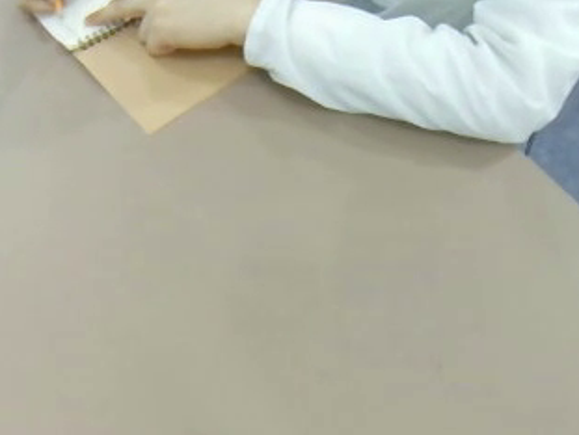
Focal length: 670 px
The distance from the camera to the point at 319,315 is 0.516 meters.
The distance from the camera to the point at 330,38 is 0.572 meters.
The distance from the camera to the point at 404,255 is 0.542 meters.
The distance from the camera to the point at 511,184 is 0.578 meters.
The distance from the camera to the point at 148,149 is 0.593 meters.
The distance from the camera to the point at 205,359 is 0.498 meters.
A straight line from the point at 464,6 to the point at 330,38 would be 0.195 meters long.
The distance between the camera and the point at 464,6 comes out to 0.680 meters.
